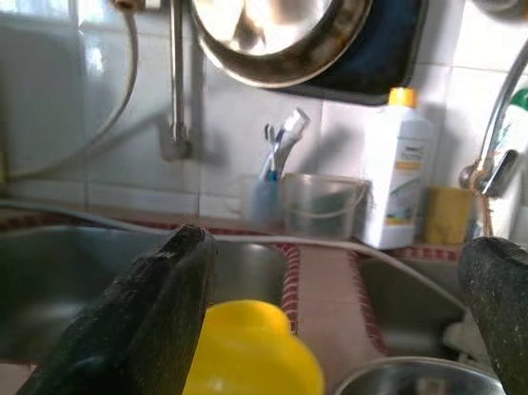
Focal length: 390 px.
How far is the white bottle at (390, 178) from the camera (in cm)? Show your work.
Physical span ≈ 22.3 cm
Opposite edges: (378, 248), (407, 88)
Span in the image = sqrt((407 - 378)^2 + (248 - 88)^2) = 163 px
Distance = focal length * physical span / span in the image = 390 * 22.3 / 163 = 53.4 cm
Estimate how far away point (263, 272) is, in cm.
55.1
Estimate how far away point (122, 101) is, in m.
0.546
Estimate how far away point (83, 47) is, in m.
0.574
